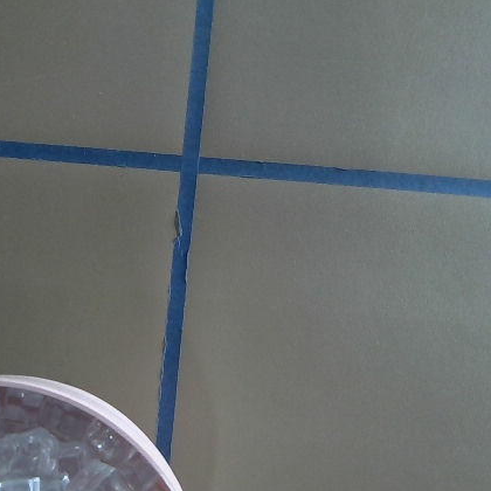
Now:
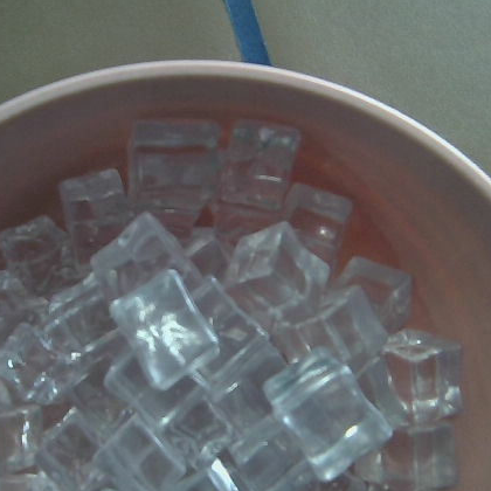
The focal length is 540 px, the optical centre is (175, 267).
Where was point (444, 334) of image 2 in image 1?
out of view
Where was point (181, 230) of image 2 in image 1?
[61, 441]
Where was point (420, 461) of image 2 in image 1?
out of view
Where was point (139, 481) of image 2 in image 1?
out of view
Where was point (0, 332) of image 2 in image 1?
out of view
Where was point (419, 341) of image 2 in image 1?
out of view
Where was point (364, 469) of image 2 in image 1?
out of view
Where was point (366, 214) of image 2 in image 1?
hidden
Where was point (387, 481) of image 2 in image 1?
out of view
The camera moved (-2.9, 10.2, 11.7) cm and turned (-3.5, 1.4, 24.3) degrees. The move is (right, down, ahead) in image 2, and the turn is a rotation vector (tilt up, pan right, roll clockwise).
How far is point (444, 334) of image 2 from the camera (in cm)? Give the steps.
In image 1: out of view, so can't triangulate
Depth by eye ≈ 17.4 cm
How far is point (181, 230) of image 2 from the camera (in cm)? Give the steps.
In image 1: (61, 441)
Lens distortion: small
Corrected for the turn = (61, 441) rotated by (3.5, -1.4, -24.3) degrees = (124, 440)
Parallax in y = 440 - 230 = 210 px
Pixels from centre = 440 - 267 = 173 px
Depth = (focal length × move down - pixels from centre × move ahead) / parallax = (540 × 10.2 - 173 × 11.7) / 210 = (5508 - 2024.1) / 210 = 3483.9 / 210 = 16.6 cm
